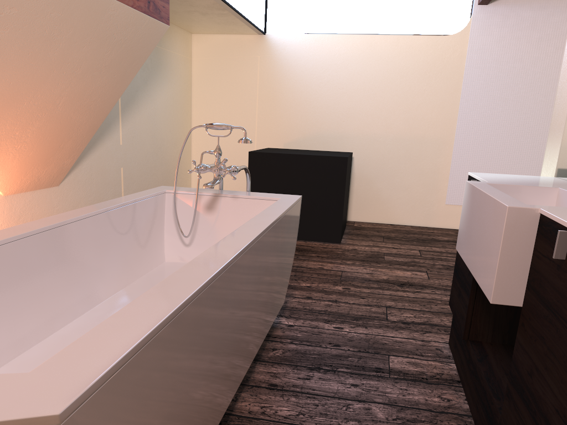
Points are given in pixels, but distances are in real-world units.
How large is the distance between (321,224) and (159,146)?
176 cm

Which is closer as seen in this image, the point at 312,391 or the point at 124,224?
the point at 312,391

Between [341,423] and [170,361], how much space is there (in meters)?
0.98

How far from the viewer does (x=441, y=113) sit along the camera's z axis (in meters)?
5.00

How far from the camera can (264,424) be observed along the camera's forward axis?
1740 millimetres

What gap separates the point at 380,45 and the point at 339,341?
361 cm

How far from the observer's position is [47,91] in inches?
94.5

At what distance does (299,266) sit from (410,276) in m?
0.79

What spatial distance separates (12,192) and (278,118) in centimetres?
307

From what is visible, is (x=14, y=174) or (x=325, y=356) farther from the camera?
(x=14, y=174)

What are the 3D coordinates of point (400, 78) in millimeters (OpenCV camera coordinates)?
(1189, -1570, 5005)

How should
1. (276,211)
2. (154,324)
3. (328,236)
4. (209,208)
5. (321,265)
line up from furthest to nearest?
(328,236) → (321,265) → (209,208) → (276,211) → (154,324)

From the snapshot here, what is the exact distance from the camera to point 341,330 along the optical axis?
2.54 m

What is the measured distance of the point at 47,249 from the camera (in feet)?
5.47

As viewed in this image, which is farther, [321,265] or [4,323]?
[321,265]

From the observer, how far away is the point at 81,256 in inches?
73.7

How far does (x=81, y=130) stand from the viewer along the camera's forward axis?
297cm

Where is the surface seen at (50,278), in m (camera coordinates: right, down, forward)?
(-0.81, 0.16, 1.70)

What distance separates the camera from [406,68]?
4975mm

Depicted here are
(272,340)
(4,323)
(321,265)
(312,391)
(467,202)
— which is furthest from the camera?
(321,265)

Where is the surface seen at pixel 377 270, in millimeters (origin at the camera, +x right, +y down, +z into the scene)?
(691, 284, 3593)

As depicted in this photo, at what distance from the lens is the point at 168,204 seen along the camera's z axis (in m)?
2.61

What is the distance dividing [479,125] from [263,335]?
3.81 metres
